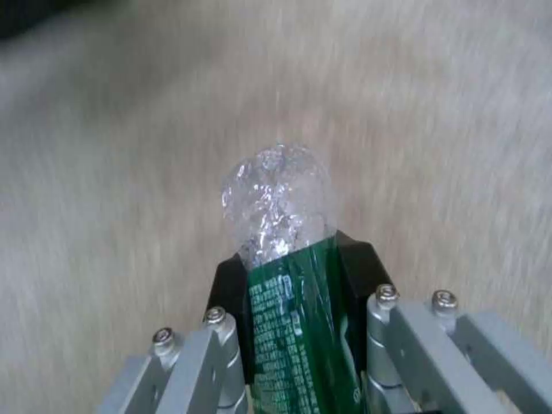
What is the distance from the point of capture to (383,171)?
0.934 feet

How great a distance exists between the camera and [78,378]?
0.209 metres

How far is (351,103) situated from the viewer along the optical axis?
1.059ft

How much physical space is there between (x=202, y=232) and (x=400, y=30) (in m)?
0.326

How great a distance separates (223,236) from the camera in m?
0.256

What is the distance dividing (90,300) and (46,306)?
35 mm

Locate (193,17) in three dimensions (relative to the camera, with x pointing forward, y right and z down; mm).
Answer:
(389, -114, -193)

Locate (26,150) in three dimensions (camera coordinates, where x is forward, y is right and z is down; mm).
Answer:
(295, -263, -42)

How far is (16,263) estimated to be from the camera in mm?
245

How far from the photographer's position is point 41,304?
0.231m

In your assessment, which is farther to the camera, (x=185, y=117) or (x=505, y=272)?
(x=185, y=117)

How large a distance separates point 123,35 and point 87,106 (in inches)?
3.94

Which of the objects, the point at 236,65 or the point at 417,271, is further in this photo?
the point at 236,65

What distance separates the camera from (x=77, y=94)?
0.329 meters

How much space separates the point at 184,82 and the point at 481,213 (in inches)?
13.07

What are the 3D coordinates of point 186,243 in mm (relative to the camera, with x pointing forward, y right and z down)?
(254, -81, 27)

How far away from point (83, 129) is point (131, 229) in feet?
0.401

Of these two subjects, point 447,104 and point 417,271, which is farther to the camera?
point 447,104

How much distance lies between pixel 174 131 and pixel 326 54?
7.84 inches

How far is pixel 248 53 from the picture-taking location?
1.174ft

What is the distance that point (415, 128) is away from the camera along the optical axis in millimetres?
308
